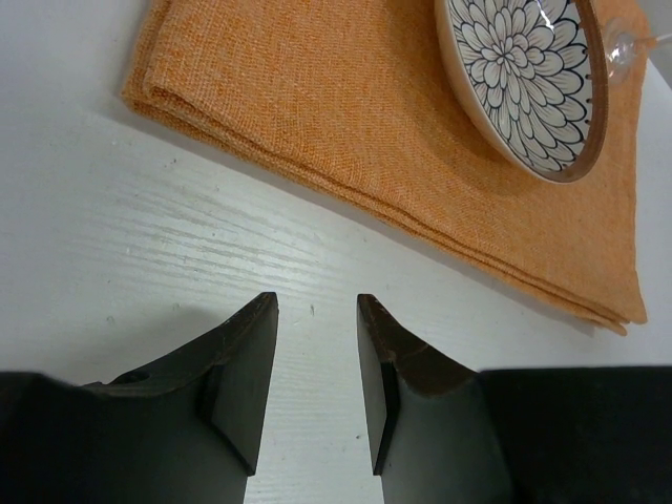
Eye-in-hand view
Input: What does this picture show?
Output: It shows a robot gripper's two dark fingers over a pale surface, facing a folded orange cloth with a flower-patterned bowl on it.
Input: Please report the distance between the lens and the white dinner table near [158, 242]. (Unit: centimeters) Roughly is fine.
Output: 16
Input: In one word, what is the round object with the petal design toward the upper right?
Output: Bowl
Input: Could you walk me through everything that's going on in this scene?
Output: A folded orange cloth lies on a pale, white surface with visible grain, and a bowl with a black-and-white petal pattern inside rests on the cloth. A clear, shiny object is partly visible beside the bowl near the top right corner. Two dark gripper fingers reach in from the bottom of the view, with nothing between them.
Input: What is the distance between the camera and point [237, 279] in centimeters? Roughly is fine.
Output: 18
